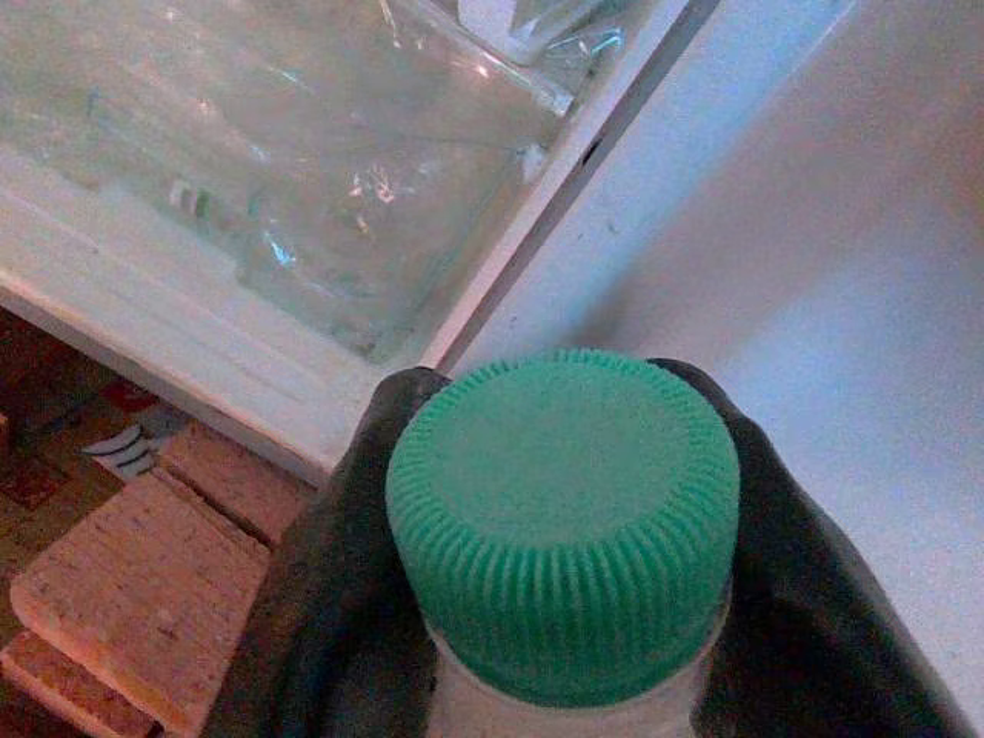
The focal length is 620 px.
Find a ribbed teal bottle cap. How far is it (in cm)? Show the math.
Pixel: (561, 488)
Edge pixels: (563, 352), (563, 706)
Span in the image = 706 - 352 = 354 px
True span ≈ 3.6 cm
Distance = focal length · true span / span in the image = 620 · 3.6 / 354 = 6.3 cm
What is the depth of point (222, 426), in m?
0.359
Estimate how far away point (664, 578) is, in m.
0.053
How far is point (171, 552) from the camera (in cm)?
32.6
